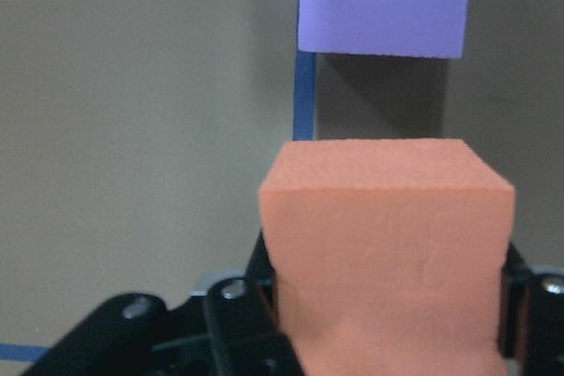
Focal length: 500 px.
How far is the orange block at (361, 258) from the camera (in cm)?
12.3
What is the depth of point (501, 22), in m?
0.23
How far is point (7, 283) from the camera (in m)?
0.25
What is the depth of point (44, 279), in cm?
24.8
